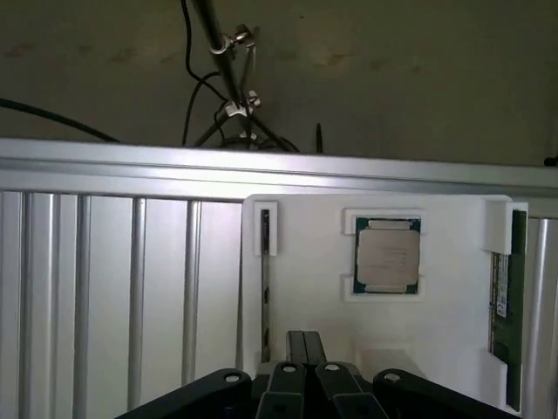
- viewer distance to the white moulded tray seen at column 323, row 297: 24.4cm.
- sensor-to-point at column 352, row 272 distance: 24.3cm.
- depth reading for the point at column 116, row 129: 106.2cm.
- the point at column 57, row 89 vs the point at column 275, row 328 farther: The point at column 57, row 89.
